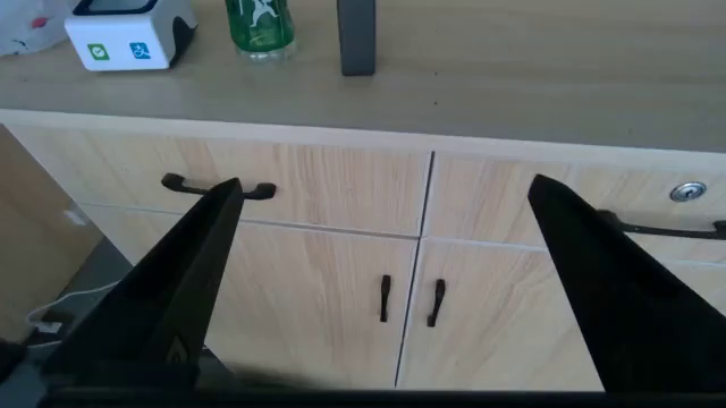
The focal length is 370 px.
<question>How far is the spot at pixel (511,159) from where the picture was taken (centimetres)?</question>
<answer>33.7 centimetres.</answer>
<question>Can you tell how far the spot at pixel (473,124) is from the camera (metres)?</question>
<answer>0.342 metres.</answer>
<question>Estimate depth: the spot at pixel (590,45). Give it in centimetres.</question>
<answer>42.3 centimetres.</answer>
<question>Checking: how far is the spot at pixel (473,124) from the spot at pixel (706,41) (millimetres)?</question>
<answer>321 millimetres.</answer>
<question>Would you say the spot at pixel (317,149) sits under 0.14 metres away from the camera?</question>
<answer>No.</answer>
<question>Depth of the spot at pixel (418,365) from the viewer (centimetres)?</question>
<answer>85.5 centimetres.</answer>
